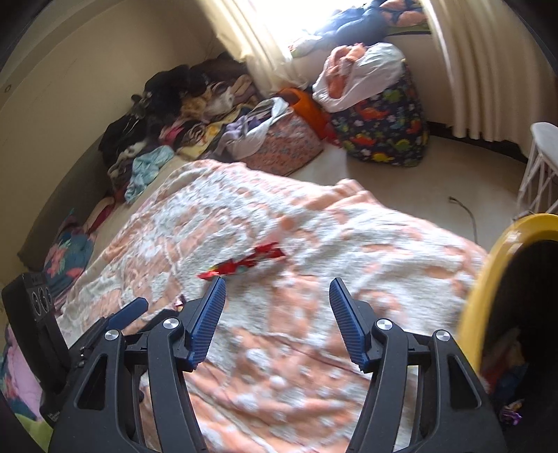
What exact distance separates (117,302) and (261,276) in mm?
343

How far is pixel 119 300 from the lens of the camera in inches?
12.97

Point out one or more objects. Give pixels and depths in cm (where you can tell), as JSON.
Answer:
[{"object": "dinosaur-print bag", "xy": [384, 129], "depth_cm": 78.9}, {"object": "white stool", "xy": [541, 164]}, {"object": "yellow-rimmed bin", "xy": [488, 289]}, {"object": "peach-and-white blanket", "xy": [314, 348], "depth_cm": 15.6}, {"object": "cable", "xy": [468, 211]}, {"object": "red snack wrapper", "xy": [244, 263], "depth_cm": 23.5}]

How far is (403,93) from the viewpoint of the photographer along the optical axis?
652mm

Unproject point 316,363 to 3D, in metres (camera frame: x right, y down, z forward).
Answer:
(0.032, 0.109, 0.147)

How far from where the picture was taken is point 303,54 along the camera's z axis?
44.29 inches

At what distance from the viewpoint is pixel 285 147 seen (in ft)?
3.959

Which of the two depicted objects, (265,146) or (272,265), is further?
(265,146)

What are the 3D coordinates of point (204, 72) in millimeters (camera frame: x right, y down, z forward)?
(-560, -1201, 1250)

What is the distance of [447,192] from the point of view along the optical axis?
2.339ft

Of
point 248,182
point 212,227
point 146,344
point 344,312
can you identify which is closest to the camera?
point 146,344

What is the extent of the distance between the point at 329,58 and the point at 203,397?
3.982 ft

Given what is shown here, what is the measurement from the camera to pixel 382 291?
0.521 ft

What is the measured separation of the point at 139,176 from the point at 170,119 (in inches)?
20.71

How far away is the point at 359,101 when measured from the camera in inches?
28.86

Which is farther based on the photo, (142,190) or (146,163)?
(146,163)

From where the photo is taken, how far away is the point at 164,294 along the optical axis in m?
0.277

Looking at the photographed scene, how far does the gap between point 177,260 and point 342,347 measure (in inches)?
10.66
